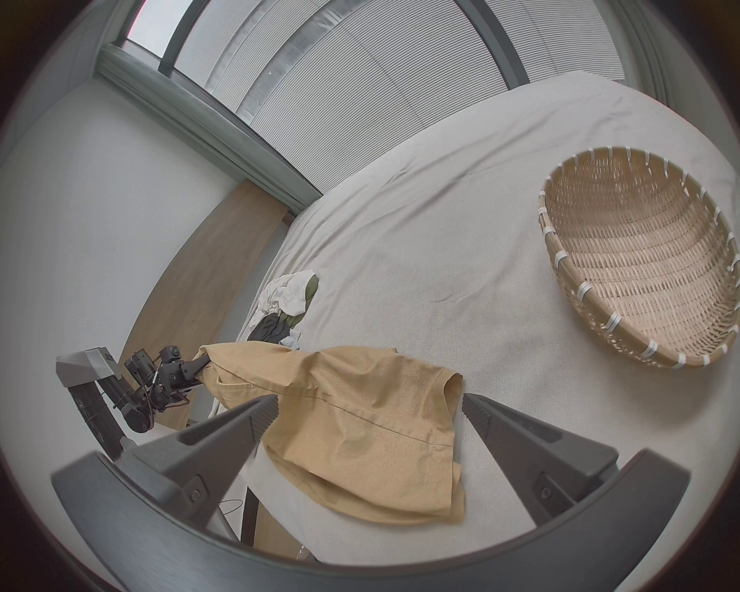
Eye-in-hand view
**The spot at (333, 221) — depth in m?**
About 0.770 meters.

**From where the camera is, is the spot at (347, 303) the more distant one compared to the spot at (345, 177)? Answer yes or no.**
No.

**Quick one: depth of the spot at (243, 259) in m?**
About 1.033 meters.

